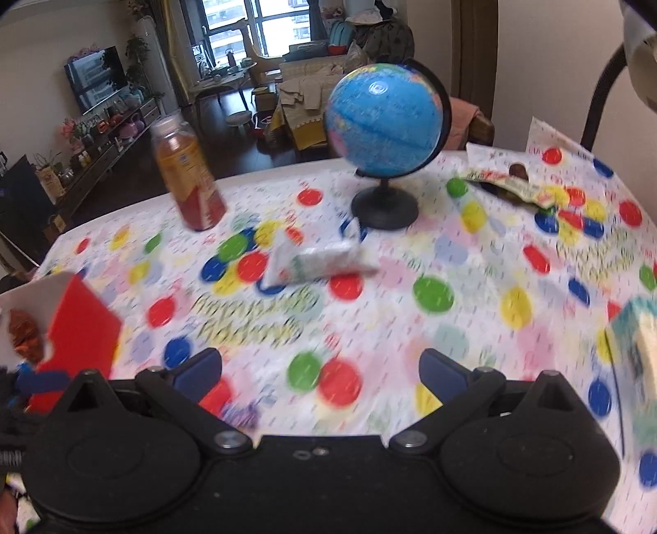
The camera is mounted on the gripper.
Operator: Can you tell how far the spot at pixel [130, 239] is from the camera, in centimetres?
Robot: About 48.2 centimetres from the camera.
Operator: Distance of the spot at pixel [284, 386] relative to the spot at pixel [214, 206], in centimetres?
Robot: It comes to 30.1 centimetres.
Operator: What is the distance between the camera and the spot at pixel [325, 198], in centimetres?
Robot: It's 46.1 centimetres away.
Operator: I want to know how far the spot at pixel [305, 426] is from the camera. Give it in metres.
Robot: 0.253 metres, roughly.
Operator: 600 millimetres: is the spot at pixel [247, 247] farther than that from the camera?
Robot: No
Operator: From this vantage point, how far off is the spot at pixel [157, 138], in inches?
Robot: Roughly 13.8 inches from the viewpoint.
